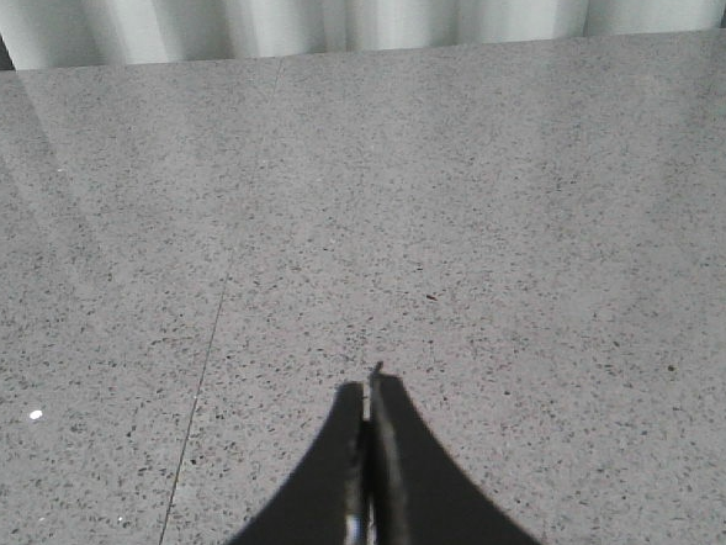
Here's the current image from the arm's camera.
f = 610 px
Depth reading at point (x=207, y=25)?
A. 1136 millimeters
B. 2064 millimeters
C. 626 millimeters
D. 3749 millimeters
Answer: C
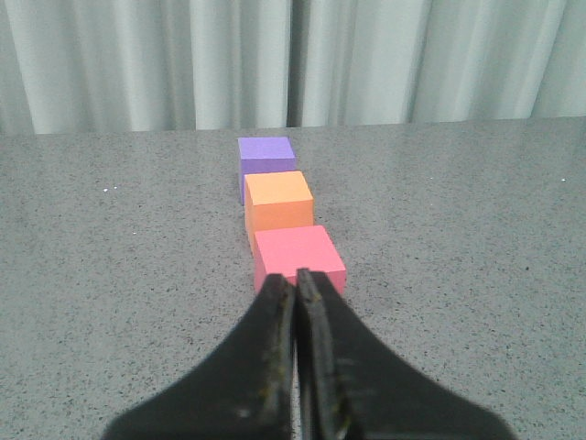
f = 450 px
Depth reading at point (x=450, y=287)?
A. 1350 millimeters
B. 416 millimeters
C. 749 millimeters
Answer: B
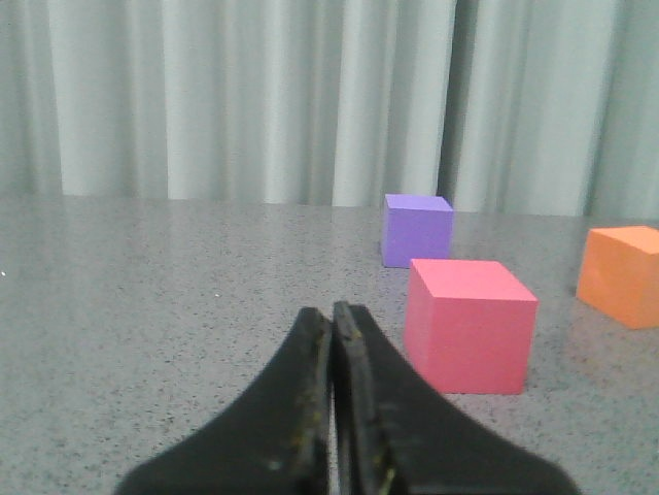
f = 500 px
Depth reading at point (x=43, y=457)?
A. 233 millimeters
B. 503 millimeters
Answer: A
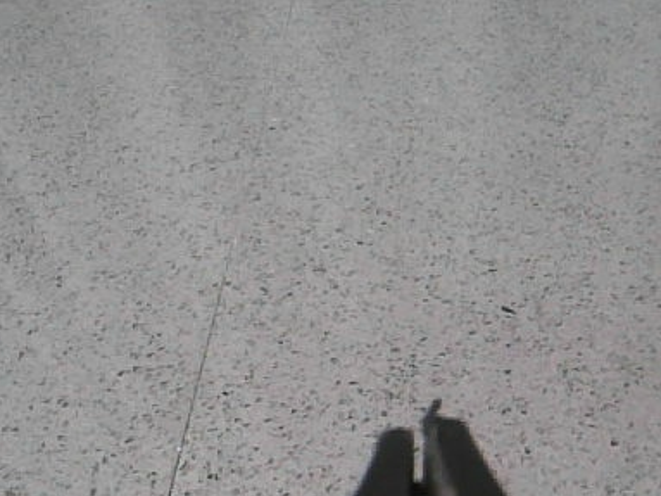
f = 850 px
Depth reading at point (x=496, y=4)?
A. 1987 millimeters
B. 557 millimeters
C. 852 millimeters
D. 1301 millimeters
Answer: B
